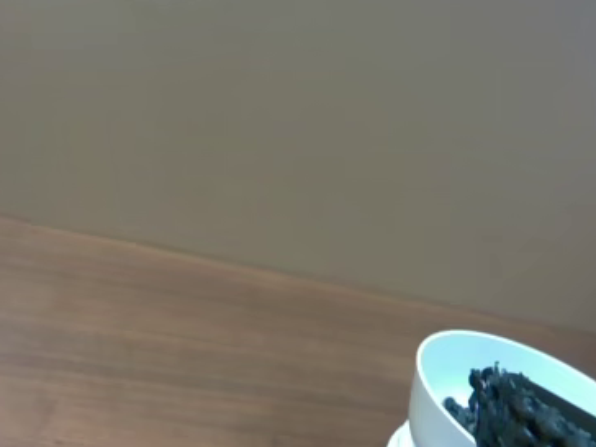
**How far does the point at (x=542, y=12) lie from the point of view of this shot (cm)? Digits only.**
59.4

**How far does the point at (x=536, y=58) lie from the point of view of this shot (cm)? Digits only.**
61.4

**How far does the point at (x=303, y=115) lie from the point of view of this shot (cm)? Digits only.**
60.4

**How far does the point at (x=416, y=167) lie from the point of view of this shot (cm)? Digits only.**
64.6

